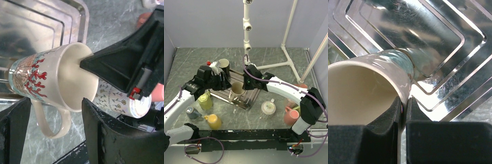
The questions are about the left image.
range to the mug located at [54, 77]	6 inches
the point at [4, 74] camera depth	10 inches
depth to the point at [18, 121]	4 inches
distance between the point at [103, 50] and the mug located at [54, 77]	3 inches
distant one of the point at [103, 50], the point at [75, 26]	The point at [75, 26]
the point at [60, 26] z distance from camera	13 inches
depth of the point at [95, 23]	16 inches
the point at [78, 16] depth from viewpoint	14 inches
